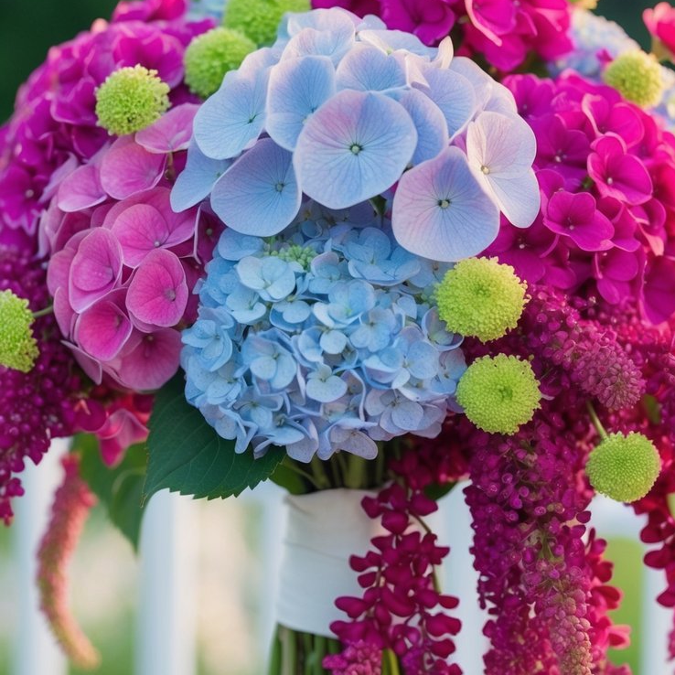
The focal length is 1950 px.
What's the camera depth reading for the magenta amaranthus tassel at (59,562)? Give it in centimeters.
108.6
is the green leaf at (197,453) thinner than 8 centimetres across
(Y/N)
Y
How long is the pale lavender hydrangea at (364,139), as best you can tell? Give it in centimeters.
15.1
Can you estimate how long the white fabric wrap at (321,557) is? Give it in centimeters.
7.5
